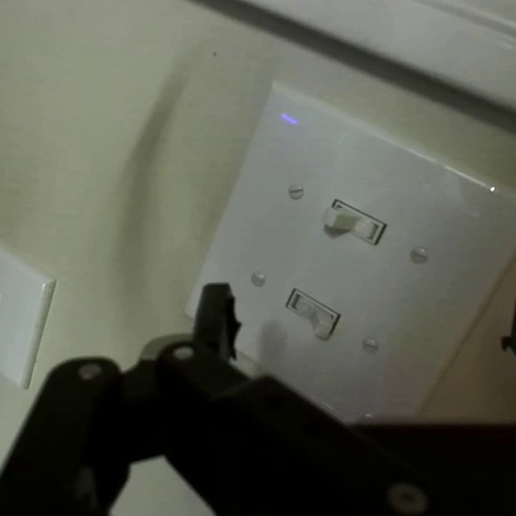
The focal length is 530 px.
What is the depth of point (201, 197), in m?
0.256
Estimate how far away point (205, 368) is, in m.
0.110
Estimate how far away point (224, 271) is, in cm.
25.6
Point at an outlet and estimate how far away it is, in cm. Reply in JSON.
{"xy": [9, 301], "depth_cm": 31.8}
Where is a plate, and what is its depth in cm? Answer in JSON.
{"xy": [368, 270], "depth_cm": 22.7}
